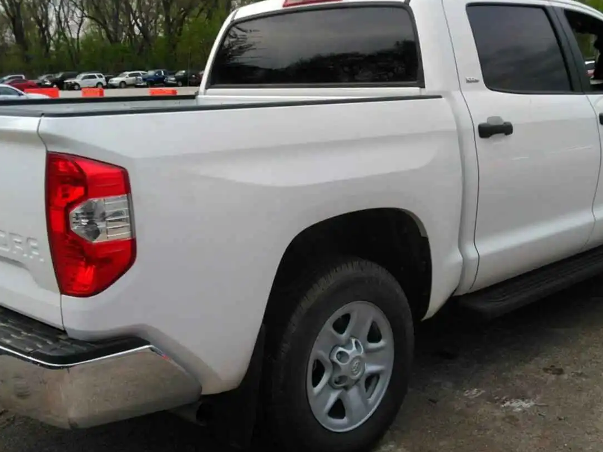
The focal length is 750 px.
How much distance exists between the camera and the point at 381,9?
11.9 feet

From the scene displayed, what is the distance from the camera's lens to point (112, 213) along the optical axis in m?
2.21

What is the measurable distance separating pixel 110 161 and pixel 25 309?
24.6 inches

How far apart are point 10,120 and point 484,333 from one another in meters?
3.14

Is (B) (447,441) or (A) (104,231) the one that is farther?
(B) (447,441)

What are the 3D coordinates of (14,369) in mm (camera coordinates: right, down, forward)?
(-863, 429, 2298)

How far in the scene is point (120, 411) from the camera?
2346mm

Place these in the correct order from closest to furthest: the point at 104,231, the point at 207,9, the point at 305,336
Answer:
the point at 104,231
the point at 305,336
the point at 207,9

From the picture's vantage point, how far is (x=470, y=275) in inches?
136

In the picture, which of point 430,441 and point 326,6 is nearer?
point 430,441

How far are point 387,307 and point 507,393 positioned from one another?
1039mm

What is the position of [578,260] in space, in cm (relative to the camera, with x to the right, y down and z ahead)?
(157, 20, 422)

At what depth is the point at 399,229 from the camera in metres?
3.20

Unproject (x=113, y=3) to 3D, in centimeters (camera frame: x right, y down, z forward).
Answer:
(-1760, -2091, 6992)

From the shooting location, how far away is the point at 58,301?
2.32 meters

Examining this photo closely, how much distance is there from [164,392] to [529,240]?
2105 millimetres

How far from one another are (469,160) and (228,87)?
5.55ft

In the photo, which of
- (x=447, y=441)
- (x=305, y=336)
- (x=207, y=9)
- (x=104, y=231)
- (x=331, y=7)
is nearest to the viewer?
(x=104, y=231)

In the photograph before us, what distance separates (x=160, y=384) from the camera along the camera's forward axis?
238 cm

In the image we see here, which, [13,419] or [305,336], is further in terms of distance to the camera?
[13,419]

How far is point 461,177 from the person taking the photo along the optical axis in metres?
3.27

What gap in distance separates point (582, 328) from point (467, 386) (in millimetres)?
1152

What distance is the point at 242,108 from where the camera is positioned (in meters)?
2.51
